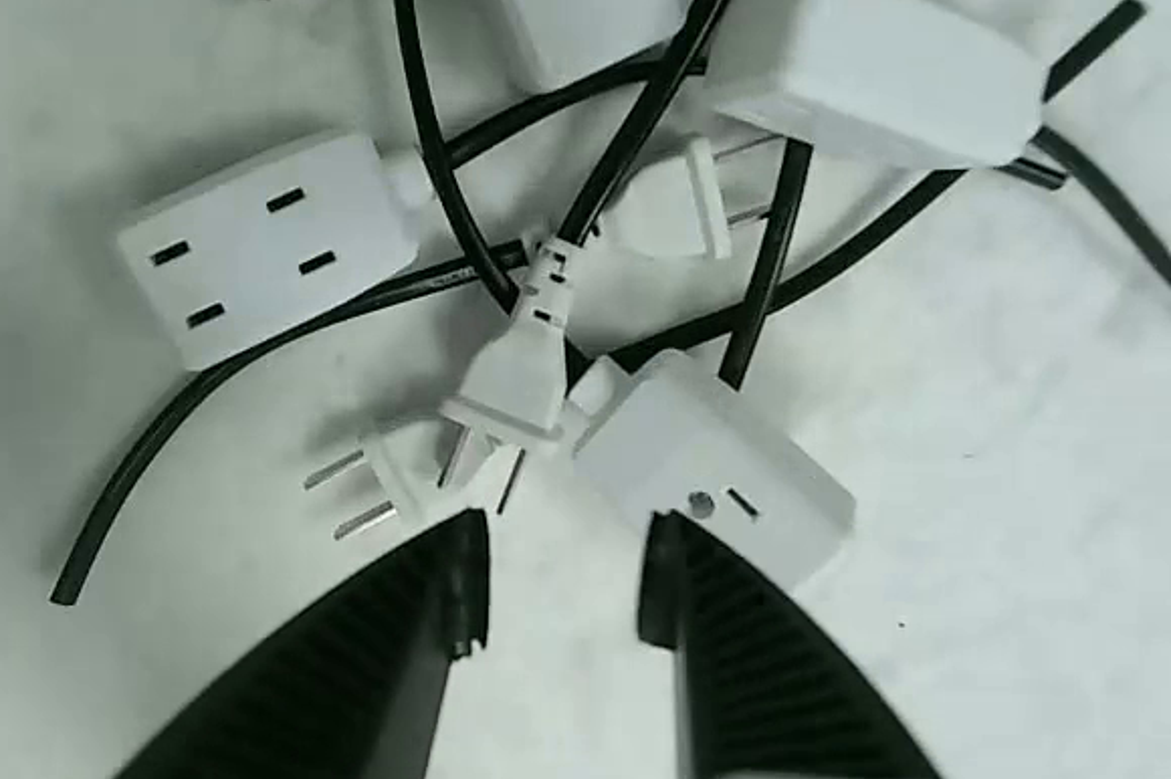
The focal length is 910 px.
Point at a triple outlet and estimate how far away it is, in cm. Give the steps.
Pixel: (265, 239)
Endpoints: (149, 302), (391, 181)
Size in pixels = sqrt((391 - 149)**2 + (302 - 181)**2) = 271 px
Physical size ~ 4.8 cm
Depth = focal length * physical size / size in pixels = 910 * 4.8 / 271 = 16.1 cm
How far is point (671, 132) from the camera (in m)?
0.181
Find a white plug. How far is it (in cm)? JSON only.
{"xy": [509, 388], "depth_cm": 17.4}
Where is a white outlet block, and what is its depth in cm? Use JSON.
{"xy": [711, 457], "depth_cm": 16.4}
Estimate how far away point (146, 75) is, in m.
0.175
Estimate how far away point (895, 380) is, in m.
0.198
